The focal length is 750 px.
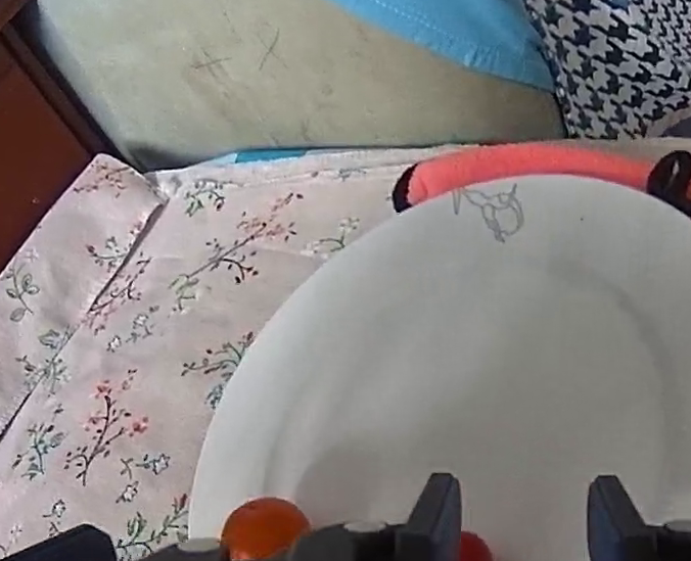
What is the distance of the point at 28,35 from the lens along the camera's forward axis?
491mm

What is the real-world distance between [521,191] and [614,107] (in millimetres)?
221

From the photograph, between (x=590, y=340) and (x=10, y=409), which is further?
(x=10, y=409)

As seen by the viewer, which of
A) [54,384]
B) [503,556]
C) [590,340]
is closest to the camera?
[503,556]

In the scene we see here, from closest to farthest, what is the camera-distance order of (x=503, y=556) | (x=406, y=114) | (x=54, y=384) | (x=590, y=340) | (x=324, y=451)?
(x=503, y=556), (x=590, y=340), (x=324, y=451), (x=406, y=114), (x=54, y=384)

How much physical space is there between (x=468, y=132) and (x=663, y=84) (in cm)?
17.5

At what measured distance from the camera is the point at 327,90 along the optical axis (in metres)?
0.398

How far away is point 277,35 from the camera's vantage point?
0.383 metres

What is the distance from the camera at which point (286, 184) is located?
0.420m

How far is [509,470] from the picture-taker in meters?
0.222

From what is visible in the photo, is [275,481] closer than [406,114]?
Yes

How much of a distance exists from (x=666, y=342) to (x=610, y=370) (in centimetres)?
2.0

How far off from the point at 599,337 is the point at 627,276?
2.2 cm

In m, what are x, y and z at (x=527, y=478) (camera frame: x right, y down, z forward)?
(0.053, 0.059, 0.216)

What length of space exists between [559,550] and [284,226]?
0.245 metres

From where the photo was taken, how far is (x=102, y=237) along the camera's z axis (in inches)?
18.38

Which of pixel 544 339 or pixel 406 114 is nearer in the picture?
pixel 544 339

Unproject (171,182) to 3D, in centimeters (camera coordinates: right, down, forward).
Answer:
(-11.3, -6.2, 47.7)

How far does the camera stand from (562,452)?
0.706ft

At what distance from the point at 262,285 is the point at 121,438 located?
10.1 centimetres

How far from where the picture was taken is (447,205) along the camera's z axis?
0.290m

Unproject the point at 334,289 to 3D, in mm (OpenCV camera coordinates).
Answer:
(-4, 4, 303)

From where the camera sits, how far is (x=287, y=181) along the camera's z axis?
16.54 inches
